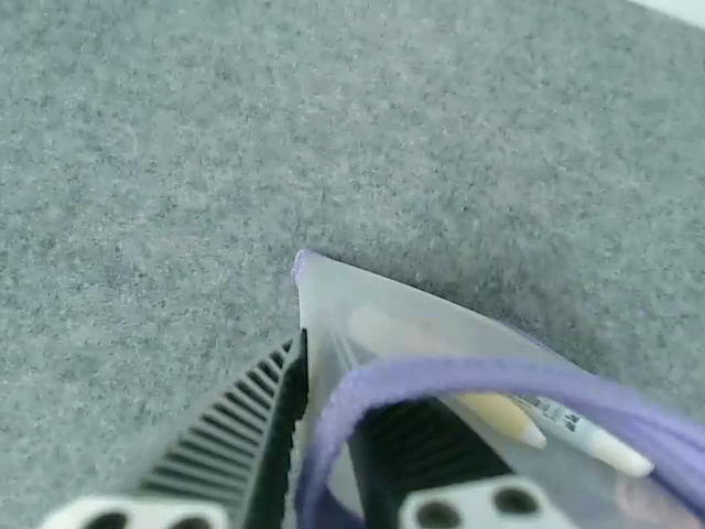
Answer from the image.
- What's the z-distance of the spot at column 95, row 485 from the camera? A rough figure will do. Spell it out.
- Ten inches
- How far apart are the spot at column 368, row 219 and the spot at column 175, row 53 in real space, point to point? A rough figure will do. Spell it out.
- Seven inches
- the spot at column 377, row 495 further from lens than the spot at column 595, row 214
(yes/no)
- No
